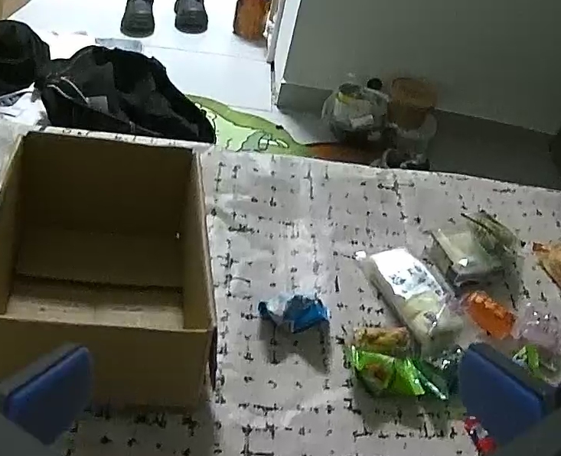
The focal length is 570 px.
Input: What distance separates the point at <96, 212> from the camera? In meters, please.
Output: Approx. 0.491 meters
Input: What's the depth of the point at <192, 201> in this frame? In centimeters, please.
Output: Approx. 45.9 centimeters
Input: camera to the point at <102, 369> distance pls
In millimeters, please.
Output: Approx. 338 millimeters
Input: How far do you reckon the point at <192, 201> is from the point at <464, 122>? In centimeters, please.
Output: Approx. 140.0 centimeters
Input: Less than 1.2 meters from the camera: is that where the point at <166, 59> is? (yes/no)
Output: No
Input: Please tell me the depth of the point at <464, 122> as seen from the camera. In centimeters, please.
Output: Approx. 167.0 centimeters
